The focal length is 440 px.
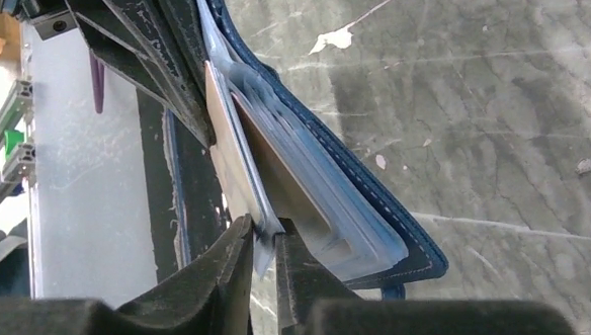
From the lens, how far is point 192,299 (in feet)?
0.26

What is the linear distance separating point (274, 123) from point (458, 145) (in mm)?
115

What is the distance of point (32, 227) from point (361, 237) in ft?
2.45

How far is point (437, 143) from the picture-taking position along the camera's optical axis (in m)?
0.22

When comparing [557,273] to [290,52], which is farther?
[290,52]

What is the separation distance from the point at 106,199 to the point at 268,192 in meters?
0.41

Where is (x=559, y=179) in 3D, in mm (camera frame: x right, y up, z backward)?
(107, -5, -182)

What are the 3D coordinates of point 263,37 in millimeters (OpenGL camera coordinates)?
(-23, 94, -318)

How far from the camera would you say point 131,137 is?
1.496 feet

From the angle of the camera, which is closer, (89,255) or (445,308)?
(445,308)

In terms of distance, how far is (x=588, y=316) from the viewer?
172mm

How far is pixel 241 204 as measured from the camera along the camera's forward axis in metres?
0.15

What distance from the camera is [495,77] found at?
0.661ft

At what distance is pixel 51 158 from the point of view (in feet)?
2.17

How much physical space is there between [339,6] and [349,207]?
17.8 centimetres

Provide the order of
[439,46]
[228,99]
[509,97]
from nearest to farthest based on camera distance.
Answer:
1. [228,99]
2. [509,97]
3. [439,46]

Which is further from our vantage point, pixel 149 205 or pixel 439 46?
pixel 149 205

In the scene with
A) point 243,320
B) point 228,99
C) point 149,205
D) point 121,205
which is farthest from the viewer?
point 121,205

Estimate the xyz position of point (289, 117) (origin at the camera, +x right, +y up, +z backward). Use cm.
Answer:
(-0.2, 1.5, -13.3)

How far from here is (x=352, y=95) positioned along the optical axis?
0.26m

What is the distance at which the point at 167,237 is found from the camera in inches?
15.41

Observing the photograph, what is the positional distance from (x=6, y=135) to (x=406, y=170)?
0.86 meters
